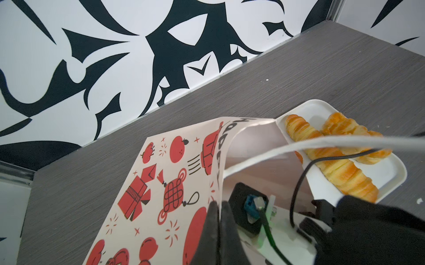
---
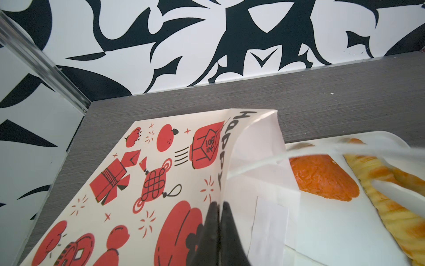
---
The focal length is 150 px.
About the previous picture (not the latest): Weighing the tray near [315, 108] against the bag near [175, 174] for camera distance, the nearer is the bag.
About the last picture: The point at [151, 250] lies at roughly 0.143 m from the camera.
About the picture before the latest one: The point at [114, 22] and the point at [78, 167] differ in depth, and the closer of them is the point at [114, 22].
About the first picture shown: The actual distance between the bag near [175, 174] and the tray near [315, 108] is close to 0.382 m.
